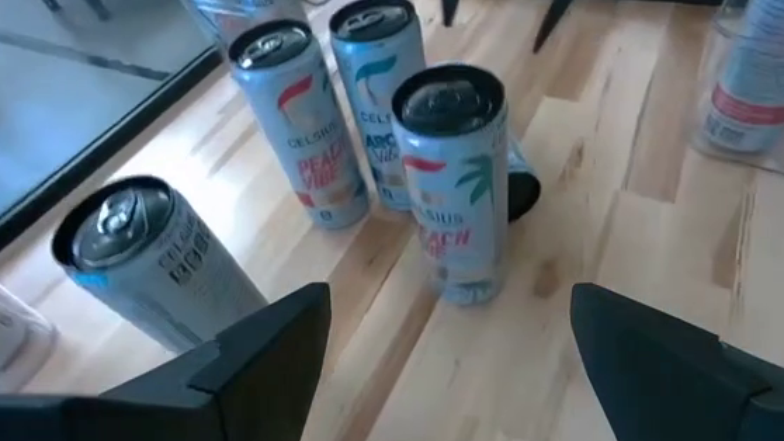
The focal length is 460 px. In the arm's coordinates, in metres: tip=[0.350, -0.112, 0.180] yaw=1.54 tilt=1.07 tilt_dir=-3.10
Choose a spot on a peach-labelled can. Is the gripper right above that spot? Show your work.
Peach-labelled can: at (453, 180)
Spot straight below the gripper: below the image
Error right in the image: about 0.000 m
Error up in the image: about 0.103 m
Image right, in the arm's axes = (cos(yaw), sin(yaw)) = (cos(1.54), sin(1.54)) = (0.031, 1.000)
Image up, in the arm's axes = (-sin(yaw), cos(yaw)) = (-1.000, 0.031)
Move = error right * image right + error up * image up = 0.000 * (0.031, 1.000) + 0.103 * (-1.000, 0.031) = (-0.103, 0.003) m
Target = tip + move = (0.350, -0.112) + (-0.103, 0.003) = (0.247, -0.109) m
Distance to move = sqrt((-0.103)^2 + 0.003^2) = 0.103 m
Lined up (within 0.02 m)? 0.103 >= 0.02, so no
